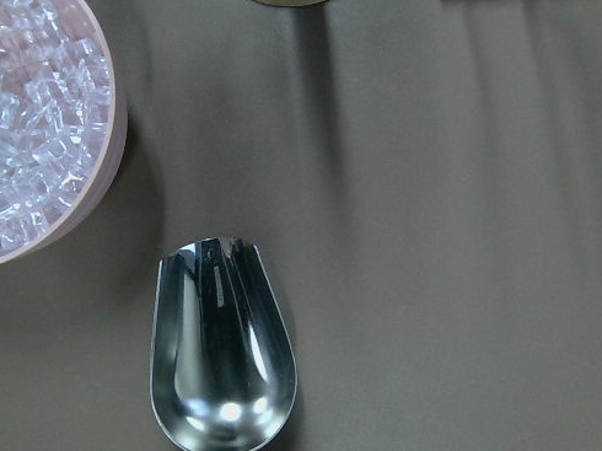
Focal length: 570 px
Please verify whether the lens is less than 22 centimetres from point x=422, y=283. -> No.
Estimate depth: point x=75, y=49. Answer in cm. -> About 37.9 centimetres.
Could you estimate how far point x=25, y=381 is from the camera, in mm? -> About 415 millimetres.
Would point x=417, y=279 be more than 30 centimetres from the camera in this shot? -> Yes.
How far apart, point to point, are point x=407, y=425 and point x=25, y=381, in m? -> About 0.280 metres.
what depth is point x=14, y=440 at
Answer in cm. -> About 41.2 centimetres.
